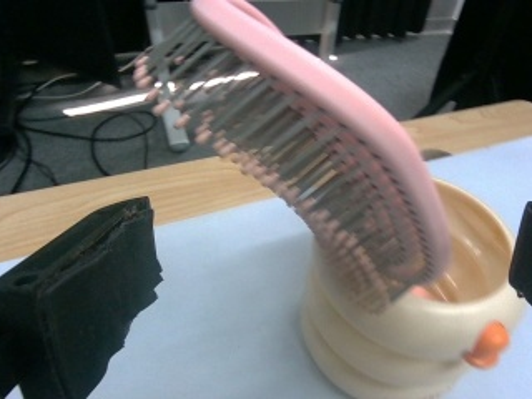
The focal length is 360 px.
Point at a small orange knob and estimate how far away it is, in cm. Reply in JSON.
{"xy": [481, 358], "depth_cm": 14.2}
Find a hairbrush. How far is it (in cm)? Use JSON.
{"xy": [303, 130], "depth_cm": 7.7}
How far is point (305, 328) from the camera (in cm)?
21.2
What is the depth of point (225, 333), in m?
0.225
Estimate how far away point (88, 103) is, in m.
1.497
